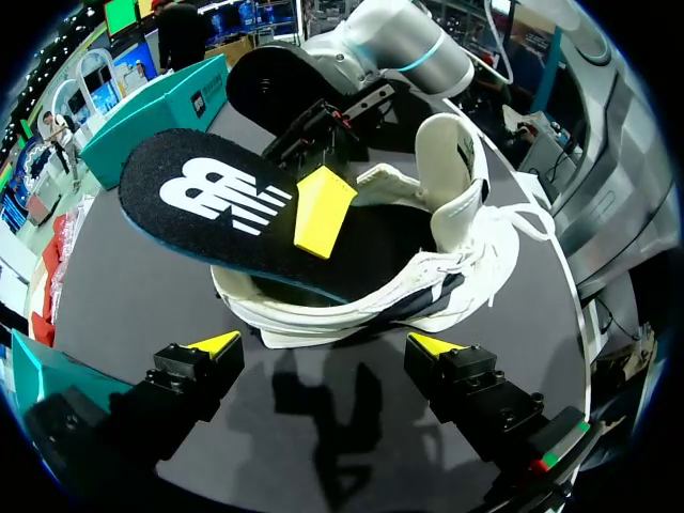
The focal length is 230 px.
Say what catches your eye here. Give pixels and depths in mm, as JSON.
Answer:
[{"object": "shoe", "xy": [449, 266], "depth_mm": 121}]

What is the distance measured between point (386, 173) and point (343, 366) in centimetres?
15.9

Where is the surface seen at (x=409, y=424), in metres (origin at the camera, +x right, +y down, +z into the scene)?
(0.068, 0.153, 0.154)

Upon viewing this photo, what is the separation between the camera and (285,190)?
0.105 metres

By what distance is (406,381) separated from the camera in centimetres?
17.5

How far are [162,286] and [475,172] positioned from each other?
31.3 cm

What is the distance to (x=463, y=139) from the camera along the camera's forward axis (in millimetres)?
86

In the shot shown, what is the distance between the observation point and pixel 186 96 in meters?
0.278

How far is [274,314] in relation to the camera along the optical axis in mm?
123

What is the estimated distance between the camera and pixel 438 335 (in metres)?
0.194

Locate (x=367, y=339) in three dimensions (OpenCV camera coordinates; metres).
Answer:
(0.030, 0.076, 0.196)

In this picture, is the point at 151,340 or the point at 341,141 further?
the point at 151,340

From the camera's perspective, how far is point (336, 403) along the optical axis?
16.7 centimetres

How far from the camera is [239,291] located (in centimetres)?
12.0

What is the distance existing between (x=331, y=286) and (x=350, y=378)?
0.116 m

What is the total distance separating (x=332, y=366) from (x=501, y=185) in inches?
15.25

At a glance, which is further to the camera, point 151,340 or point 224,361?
point 151,340

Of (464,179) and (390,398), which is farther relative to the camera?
(390,398)
